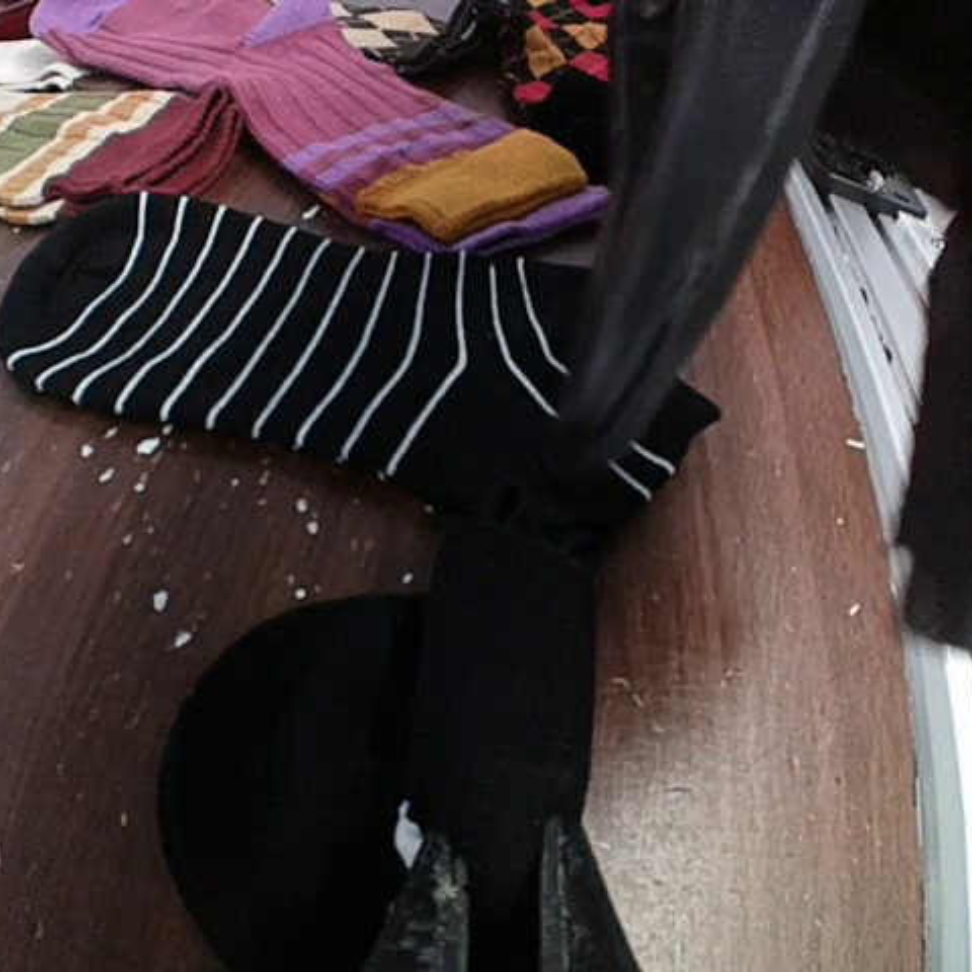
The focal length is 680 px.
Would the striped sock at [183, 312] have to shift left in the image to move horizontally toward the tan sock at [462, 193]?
no
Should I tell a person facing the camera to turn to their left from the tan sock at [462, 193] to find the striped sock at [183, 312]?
no
